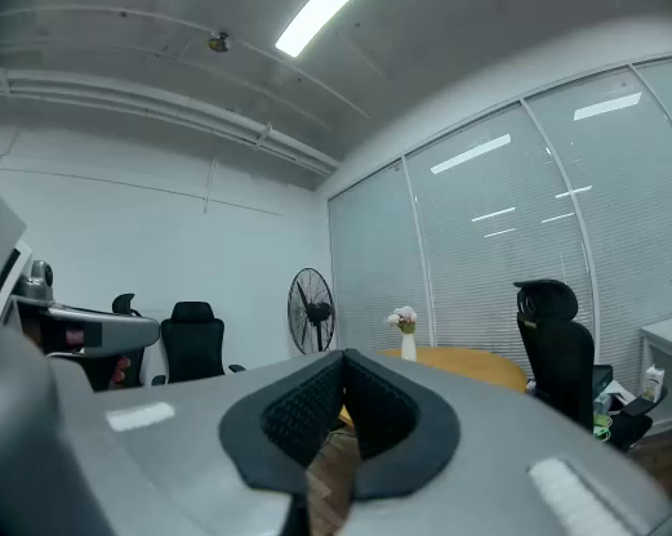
- 3D distance between the spot at pixel (501, 290) and the spot at pixel (403, 275): 0.77 m
- the spot at pixel (403, 275) z-depth: 1.61 m
- the spot at pixel (199, 175) depth: 1.70 m
- the spot at pixel (341, 311) / the spot at pixel (199, 175) distance: 2.14 m
